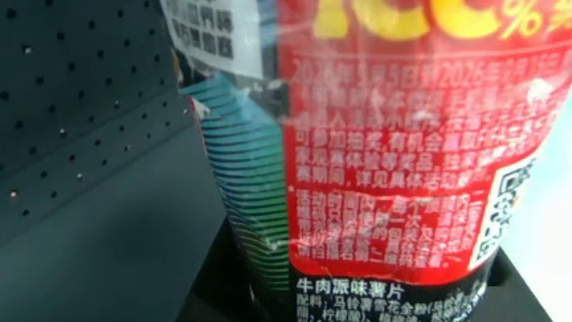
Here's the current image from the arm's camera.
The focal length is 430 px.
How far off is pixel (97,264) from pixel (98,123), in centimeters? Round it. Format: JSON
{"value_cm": 12}
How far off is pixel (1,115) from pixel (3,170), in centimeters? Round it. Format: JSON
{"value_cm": 4}
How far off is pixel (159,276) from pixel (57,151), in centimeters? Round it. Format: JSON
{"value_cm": 13}
